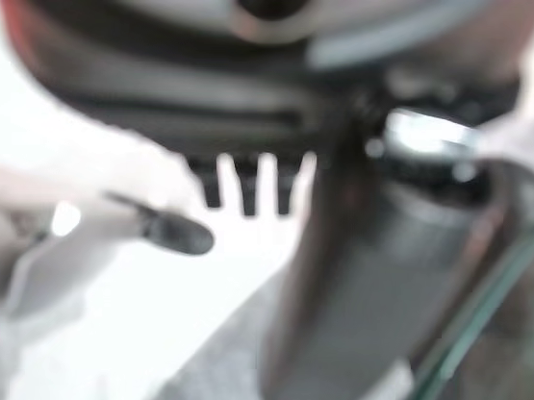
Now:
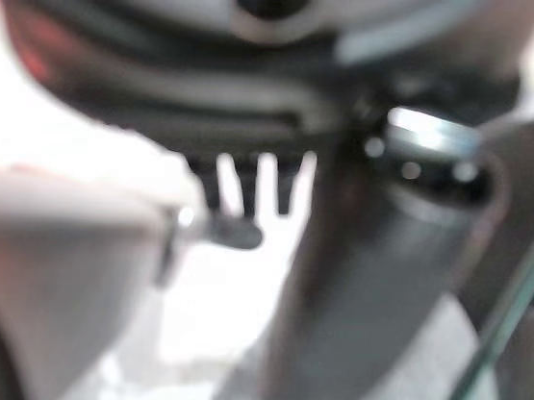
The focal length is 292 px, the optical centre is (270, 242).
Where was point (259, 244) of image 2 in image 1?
[210, 248]
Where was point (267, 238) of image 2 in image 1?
[217, 243]
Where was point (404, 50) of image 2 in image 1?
on the gripper
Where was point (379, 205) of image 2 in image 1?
on the gripper
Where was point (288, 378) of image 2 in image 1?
on the gripper
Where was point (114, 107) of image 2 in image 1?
on the gripper
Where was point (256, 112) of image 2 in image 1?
on the gripper
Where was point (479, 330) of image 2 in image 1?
[415, 374]
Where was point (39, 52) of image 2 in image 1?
on the gripper
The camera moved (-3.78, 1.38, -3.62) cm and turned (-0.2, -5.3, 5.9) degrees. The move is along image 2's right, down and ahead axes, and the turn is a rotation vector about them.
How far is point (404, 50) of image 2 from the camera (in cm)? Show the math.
Match in image 1: it moves with the camera, so can't triangulate
Depth ≈ 5.5 cm
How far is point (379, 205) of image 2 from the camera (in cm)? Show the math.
Match in image 1: it moves with the camera, so can't triangulate
Depth ≈ 7.5 cm
